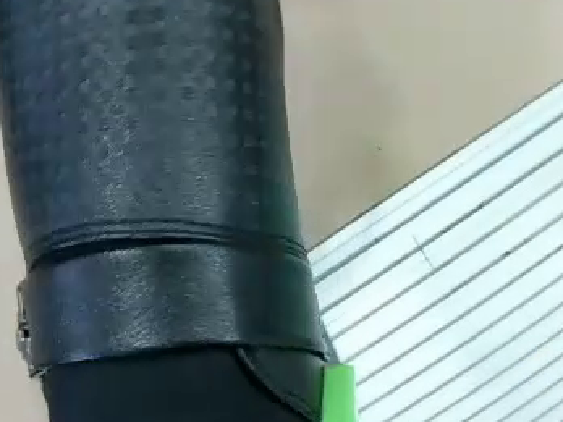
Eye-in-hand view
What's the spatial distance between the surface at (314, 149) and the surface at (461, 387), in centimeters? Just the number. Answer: 36
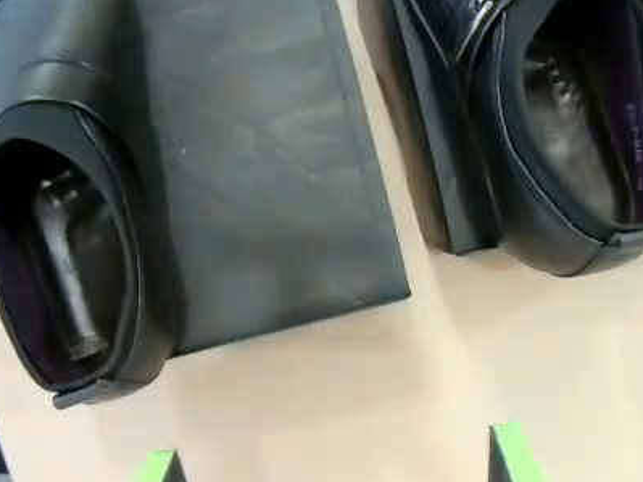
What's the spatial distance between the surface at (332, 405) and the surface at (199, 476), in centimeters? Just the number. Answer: 10
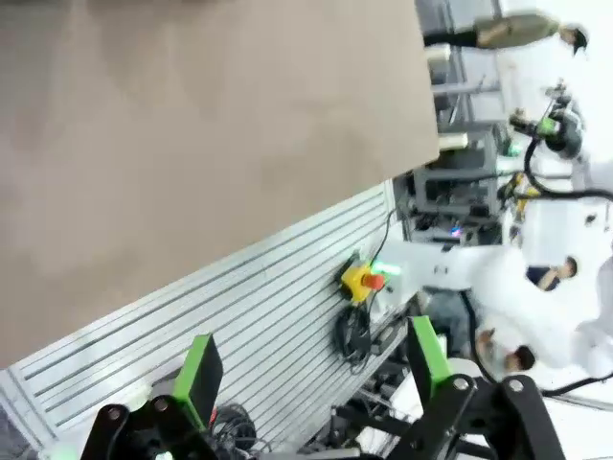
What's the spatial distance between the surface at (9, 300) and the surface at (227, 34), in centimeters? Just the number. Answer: 41
